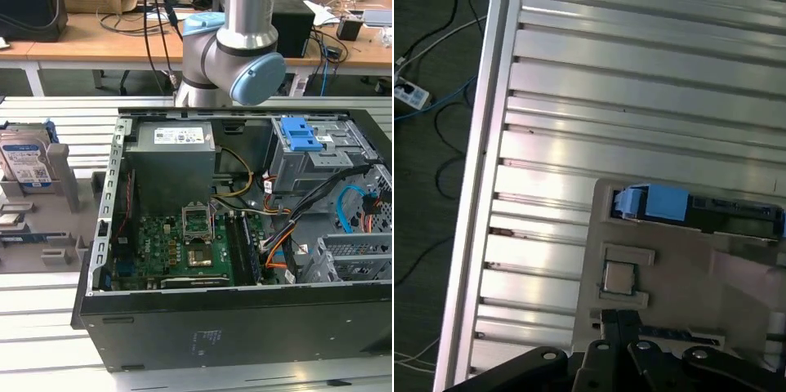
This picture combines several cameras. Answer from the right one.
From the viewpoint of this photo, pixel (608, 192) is 13.0 in away.
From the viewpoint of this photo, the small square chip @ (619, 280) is 13.8 in away.
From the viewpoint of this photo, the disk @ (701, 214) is 8.5 in away.
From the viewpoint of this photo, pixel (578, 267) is 14.5 in away.
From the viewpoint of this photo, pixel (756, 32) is 14.9 in away.
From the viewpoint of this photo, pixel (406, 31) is 48.9 in away.
